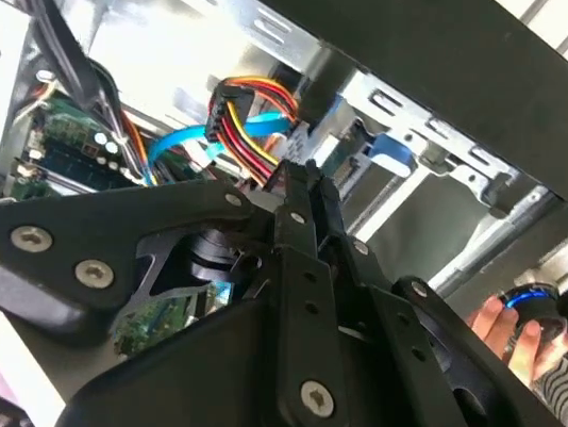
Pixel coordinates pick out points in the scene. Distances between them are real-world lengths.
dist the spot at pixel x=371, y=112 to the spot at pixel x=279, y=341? 4 in
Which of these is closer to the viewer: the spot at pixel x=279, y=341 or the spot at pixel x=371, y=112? the spot at pixel x=279, y=341
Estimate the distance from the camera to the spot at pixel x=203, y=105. 13 in
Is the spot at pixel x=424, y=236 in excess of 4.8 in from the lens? yes
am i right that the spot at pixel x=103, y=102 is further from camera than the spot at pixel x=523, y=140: yes
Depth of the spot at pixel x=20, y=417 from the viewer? 13 in
